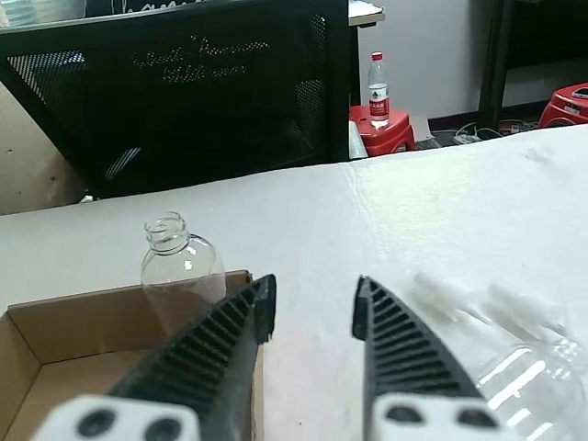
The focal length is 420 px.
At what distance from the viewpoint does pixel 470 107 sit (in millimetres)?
1787

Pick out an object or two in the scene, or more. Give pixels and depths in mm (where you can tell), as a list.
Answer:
- standing bottle (180, 265): 212 mm
- black mesh chair (202, 82)

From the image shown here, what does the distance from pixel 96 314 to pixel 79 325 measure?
0.60 inches

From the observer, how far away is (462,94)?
1.749 metres

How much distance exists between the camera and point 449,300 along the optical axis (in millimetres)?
312

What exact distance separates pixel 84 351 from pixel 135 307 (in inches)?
2.20

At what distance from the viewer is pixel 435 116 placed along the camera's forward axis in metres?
1.800

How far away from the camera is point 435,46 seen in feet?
5.342

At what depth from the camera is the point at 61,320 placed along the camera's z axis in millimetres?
280

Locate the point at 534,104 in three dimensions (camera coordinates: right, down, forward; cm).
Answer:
(103.1, -46.7, 175.7)

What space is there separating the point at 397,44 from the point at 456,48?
0.238m

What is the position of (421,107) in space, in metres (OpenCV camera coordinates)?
(0.561, -0.460, 1.772)

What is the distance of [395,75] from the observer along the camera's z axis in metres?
1.687

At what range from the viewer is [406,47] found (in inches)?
63.90

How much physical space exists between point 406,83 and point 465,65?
0.237 m
